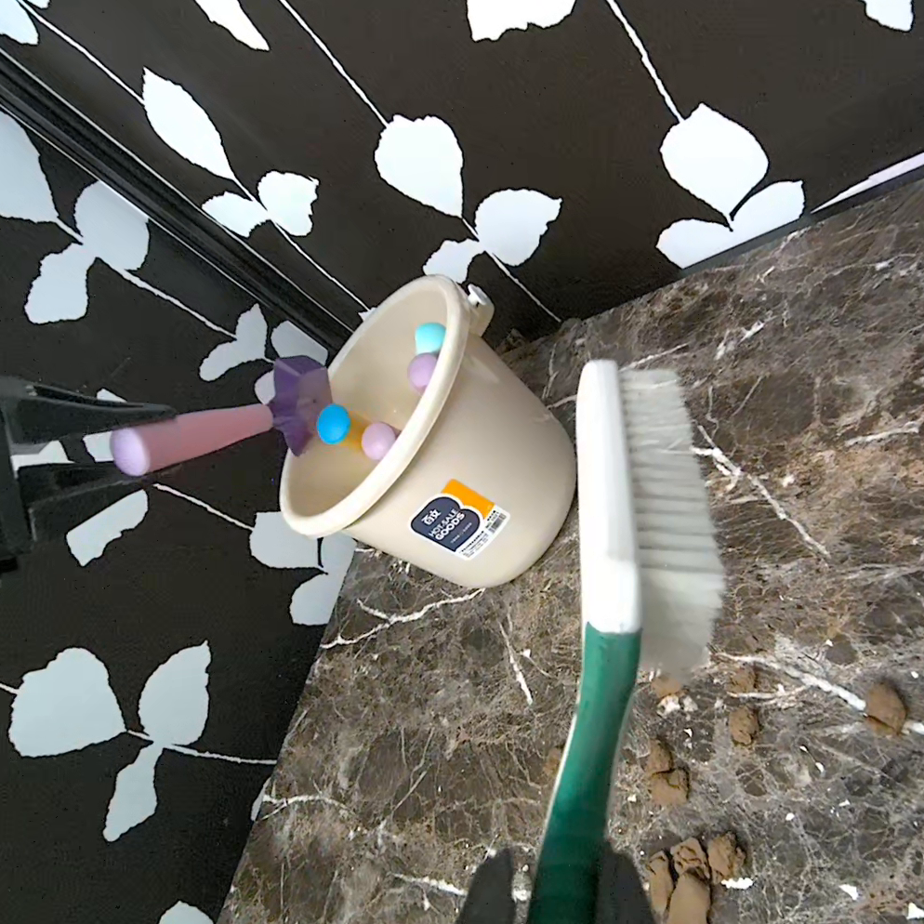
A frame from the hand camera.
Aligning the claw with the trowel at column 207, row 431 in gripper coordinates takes 19.8 cm left and 2.8 cm down.
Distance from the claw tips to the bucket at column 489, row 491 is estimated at 38.4 cm.
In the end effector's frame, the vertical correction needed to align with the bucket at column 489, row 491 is 10.2 cm down.
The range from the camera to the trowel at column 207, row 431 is 35.6 cm.
